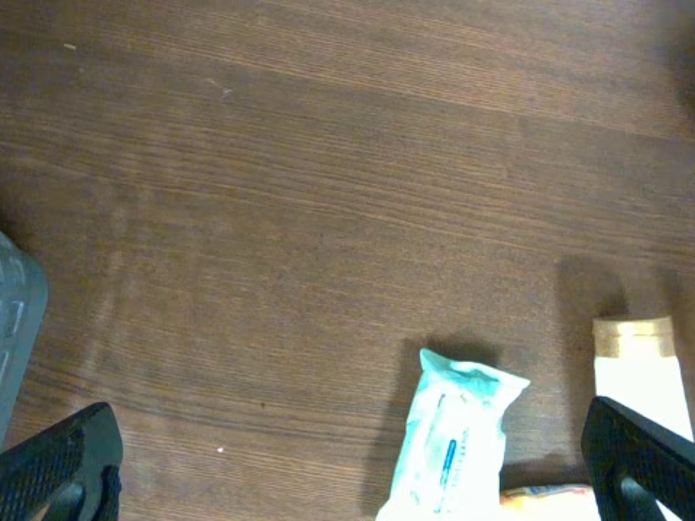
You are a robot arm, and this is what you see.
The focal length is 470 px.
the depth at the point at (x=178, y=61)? 36.6 centimetres.
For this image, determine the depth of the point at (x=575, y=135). 36.5 centimetres.
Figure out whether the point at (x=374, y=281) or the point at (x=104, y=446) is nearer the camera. The point at (x=104, y=446).
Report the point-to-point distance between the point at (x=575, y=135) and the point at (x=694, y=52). 12.6 centimetres.
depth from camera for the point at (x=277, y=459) 33.2 centimetres.
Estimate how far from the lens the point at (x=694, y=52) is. 37.5 centimetres.
